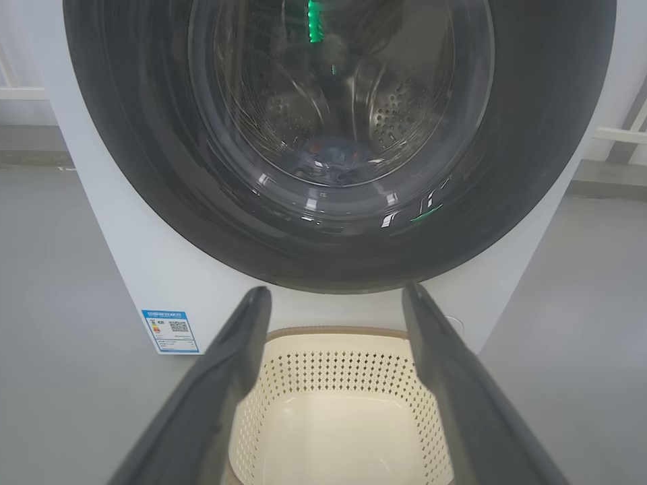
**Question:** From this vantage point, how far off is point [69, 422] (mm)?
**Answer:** I'd estimate 493 mm.

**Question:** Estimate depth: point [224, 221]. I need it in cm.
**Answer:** Its depth is about 36.5 cm.

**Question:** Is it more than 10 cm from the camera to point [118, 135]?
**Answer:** yes

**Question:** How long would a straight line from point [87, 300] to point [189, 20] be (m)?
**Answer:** Roughly 0.606 m in a straight line.

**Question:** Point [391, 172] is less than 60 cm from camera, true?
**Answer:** yes

